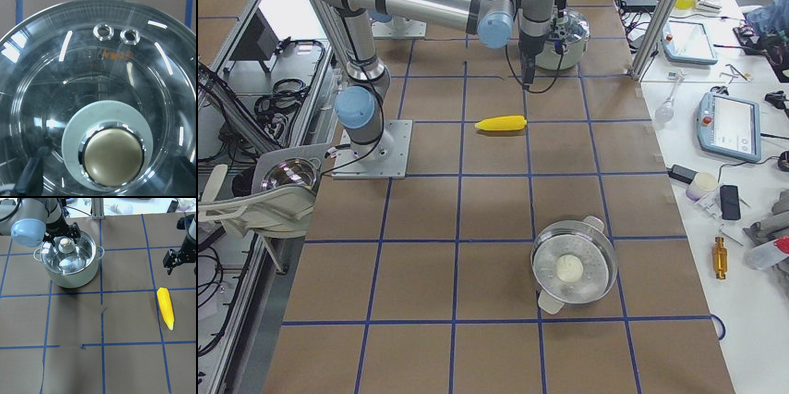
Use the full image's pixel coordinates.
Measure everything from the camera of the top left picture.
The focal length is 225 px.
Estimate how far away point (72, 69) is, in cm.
19.1
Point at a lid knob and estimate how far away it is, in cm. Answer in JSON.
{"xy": [114, 157], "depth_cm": 12.5}
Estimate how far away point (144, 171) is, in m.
0.137
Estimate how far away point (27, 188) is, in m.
0.110
